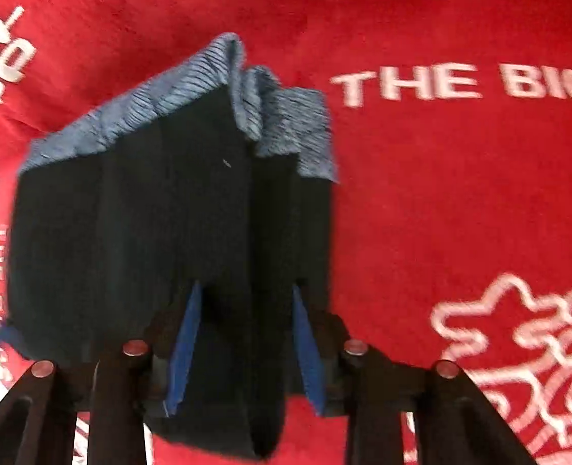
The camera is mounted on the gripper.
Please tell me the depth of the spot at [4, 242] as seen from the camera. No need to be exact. 37 cm
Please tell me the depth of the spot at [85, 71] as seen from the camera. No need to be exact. 21 cm
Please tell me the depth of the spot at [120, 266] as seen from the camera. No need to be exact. 16 cm
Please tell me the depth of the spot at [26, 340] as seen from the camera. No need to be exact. 18 cm
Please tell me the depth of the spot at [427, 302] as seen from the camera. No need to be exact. 16 cm
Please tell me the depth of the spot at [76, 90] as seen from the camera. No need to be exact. 24 cm
